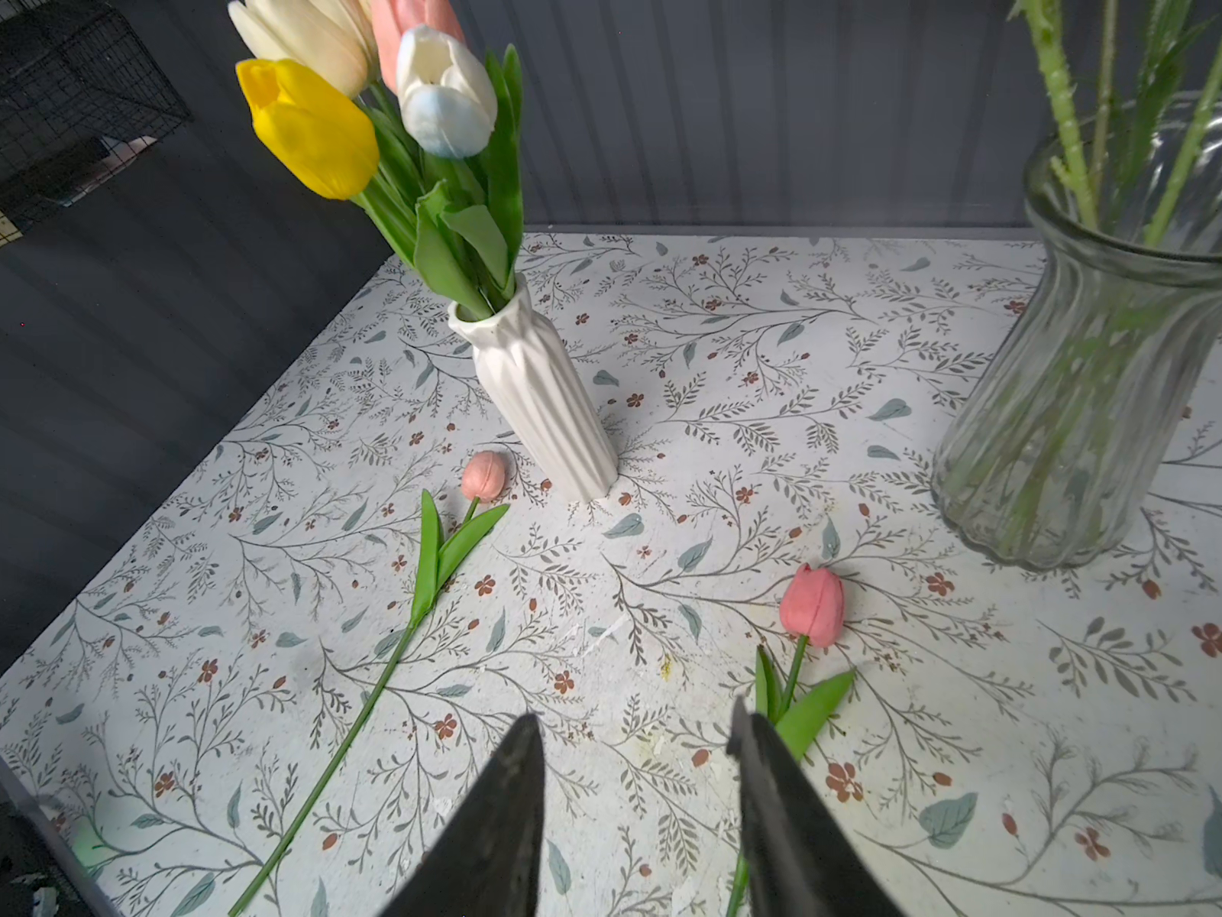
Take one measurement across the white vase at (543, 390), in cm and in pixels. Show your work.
Actual size ≈ 5.7 cm
Edges: (501, 413), (578, 372)
Size in pixels = √((578 − 501)² + (413 − 372)²) = 87 px
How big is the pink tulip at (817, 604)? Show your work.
Actual size ≈ 4.0 cm
Edges: (800, 634), (835, 574)
Size in pixels = √((835 − 800)² + (634 − 574)²) = 69 px
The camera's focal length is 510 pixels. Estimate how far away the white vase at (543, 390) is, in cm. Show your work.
Distance = focal length × actual size ÷ size in pixels = 510 × 5.7 ÷ 87 = 33.4 cm
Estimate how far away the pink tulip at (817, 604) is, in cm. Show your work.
Distance = focal length × actual size ÷ size in pixels = 510 × 4.0 ÷ 69 = 29.6 cm
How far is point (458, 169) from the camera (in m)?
0.21
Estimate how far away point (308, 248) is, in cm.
71.4
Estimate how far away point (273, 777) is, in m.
0.37
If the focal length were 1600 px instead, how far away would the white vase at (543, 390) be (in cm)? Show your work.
Distance = focal length × actual size ÷ size in pixels = 1600 × 5.7 ÷ 87 = 104.8 cm
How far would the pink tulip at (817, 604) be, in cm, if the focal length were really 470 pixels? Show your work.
Distance = focal length × actual size ÷ size in pixels = 470 × 4.0 ÷ 69 = 27.2 cm
